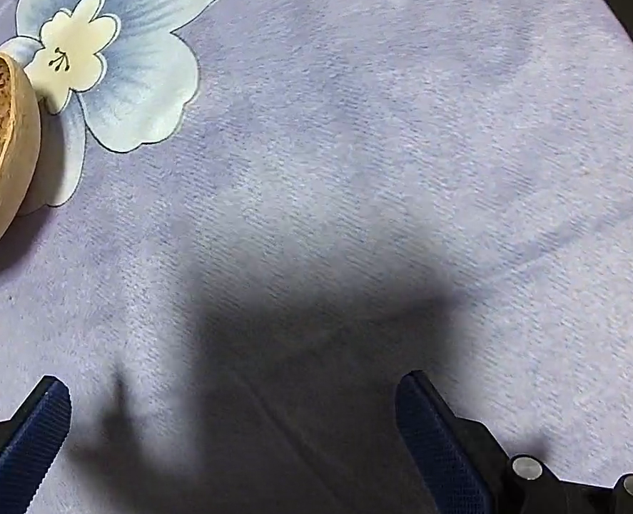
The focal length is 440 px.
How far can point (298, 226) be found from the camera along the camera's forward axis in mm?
141

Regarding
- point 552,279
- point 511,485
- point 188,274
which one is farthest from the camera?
point 188,274

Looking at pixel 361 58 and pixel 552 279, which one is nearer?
pixel 552 279

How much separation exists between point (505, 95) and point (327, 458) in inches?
5.25

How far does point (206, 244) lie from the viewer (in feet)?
0.478

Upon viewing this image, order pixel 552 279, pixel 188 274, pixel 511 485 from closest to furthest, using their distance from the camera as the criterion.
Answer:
pixel 511 485
pixel 552 279
pixel 188 274

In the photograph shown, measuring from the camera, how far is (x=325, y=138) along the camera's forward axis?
0.144 m

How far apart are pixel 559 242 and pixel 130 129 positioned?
0.532 ft

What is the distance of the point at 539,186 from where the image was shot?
12.9 cm

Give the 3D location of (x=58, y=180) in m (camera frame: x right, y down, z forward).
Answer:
(-0.109, -0.034, 0.162)

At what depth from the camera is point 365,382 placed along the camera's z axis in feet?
0.426

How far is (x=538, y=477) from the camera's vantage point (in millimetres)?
73

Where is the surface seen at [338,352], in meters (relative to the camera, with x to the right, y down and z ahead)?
(0.007, 0.029, 0.133)

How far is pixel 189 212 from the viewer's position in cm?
14.9

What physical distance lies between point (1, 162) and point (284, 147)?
100 millimetres

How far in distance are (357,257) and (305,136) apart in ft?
0.147

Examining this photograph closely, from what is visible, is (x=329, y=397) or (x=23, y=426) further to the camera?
(x=329, y=397)

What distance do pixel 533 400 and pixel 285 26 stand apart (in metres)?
0.157

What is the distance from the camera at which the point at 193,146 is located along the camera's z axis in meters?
0.152

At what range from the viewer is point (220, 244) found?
0.145 m

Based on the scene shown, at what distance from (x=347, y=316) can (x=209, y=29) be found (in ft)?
0.412

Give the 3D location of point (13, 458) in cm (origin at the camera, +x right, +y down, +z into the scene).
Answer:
(-6.1, 4.3, 6.8)

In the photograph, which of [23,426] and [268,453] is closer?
[23,426]
